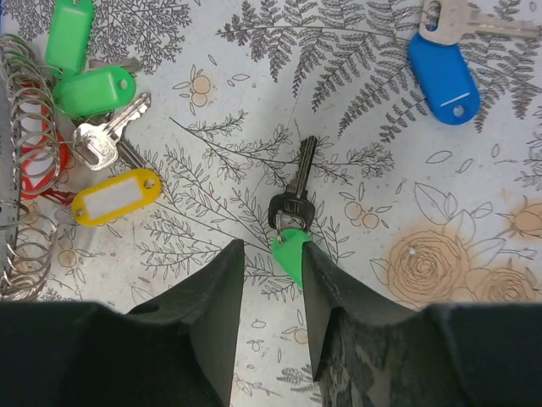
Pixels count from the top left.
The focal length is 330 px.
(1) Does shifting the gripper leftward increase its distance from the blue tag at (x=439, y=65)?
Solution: yes
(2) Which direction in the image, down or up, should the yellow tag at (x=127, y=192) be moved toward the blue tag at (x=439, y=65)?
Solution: up
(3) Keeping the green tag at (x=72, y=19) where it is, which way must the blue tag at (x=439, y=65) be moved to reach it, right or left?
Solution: left
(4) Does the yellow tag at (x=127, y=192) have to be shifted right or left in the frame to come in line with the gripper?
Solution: right
